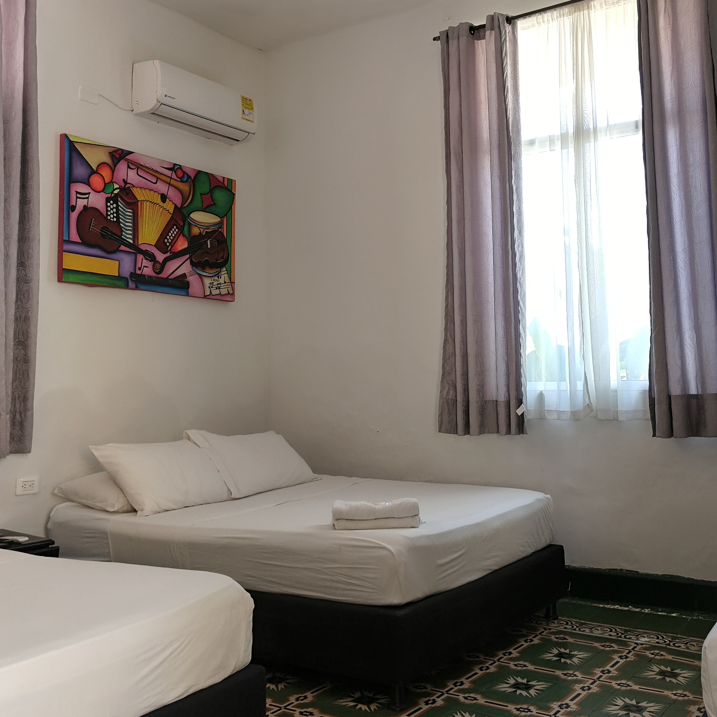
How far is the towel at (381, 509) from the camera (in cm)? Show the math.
Edge pixels: (332, 510), (419, 507)
True size ≈ 33.2 cm
Size in the image = sqrt((419 - 332)^2 + (510 - 507)^2) = 87 px
Focal length ≈ 860 px
Distance from the camera = focal length * true size / size in the image = 860 * 33.2 / 87 = 328.2 cm
